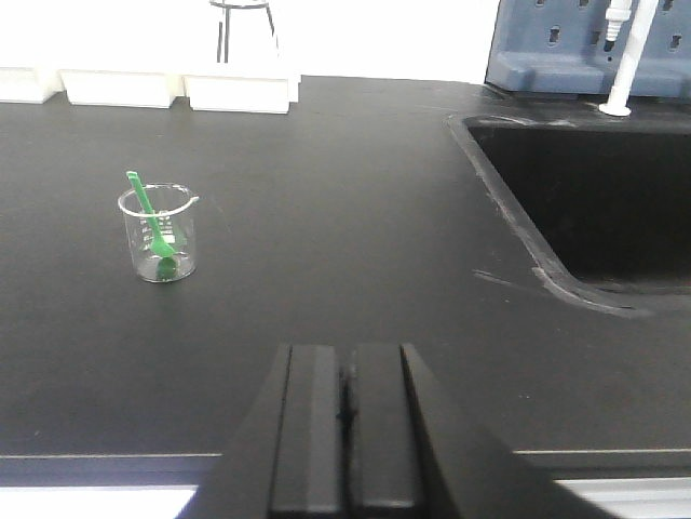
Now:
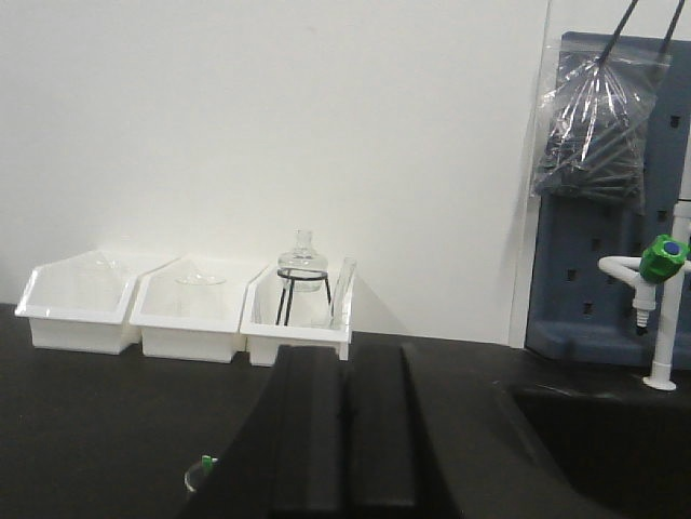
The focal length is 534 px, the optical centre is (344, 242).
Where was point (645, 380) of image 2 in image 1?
[601, 107]
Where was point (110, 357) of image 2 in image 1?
[33, 106]
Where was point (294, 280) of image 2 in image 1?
[229, 9]
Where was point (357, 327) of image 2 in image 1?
[307, 70]
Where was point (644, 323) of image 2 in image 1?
[613, 37]
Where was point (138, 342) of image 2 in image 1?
[62, 89]
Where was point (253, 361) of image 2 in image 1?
[194, 106]
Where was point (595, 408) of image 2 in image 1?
[548, 135]
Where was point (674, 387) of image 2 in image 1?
[628, 112]
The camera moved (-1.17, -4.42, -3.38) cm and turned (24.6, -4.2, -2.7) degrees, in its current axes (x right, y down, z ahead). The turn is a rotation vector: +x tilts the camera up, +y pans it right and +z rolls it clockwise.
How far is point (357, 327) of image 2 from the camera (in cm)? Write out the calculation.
In image 1: (307, 70)
Lens distortion: small
Without the rotation = (307, 70) rotated by (-24.6, 4.2, 2.7) degrees = (350, 305)
Disparity in y = 305 - 327 = -22 px
Pixels from centre = 305 - 242 = 63 px
Depth = (focal length * move down - pixels from centre * move ahead) / disparity = (534 * (-4.42) - 63 * (-3.38)) / (-22) = (-2360.28 - (-212.94)) / (-22) = -2147.34 / (-22) = 97.6 cm
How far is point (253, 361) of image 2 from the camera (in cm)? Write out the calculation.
In image 1: (194, 106)
Lens distortion: small
Without the rotation = (194, 106) rotated by (-24.6, 4.2, 2.7) degrees = (239, 334)
Disparity in y = 334 - 361 = -27 px
Pixels from centre = 334 - 242 = 92 px
Depth = (focal length * move down - pixels from centre * move ahead) / disparity = (534 * (-4.42) - 92 * (-3.38)) / (-27) = (-2360.28 - (-310.96)) / (-27) = -2049.32 / (-27) = 75.9 cm
